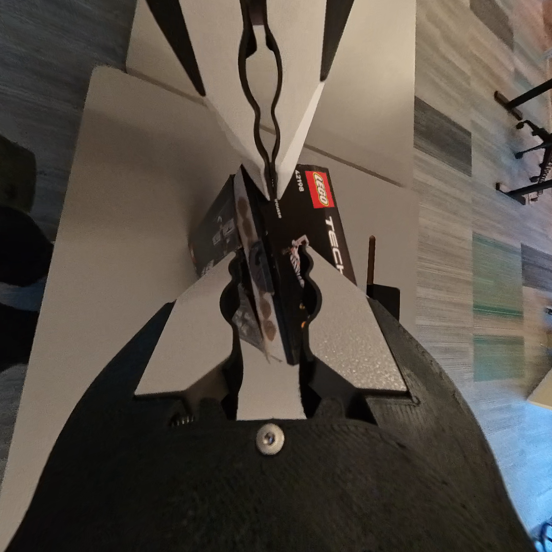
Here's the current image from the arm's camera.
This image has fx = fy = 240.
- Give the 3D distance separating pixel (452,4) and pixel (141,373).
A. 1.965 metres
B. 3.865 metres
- B. 3.865 metres
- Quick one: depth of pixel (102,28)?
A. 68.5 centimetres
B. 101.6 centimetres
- B. 101.6 centimetres
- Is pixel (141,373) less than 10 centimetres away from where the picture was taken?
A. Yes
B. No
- A. Yes
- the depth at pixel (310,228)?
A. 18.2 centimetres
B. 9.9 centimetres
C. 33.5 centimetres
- A. 18.2 centimetres
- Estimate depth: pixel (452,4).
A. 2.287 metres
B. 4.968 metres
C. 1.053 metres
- A. 2.287 metres
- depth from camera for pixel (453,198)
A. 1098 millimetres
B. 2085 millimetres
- B. 2085 millimetres
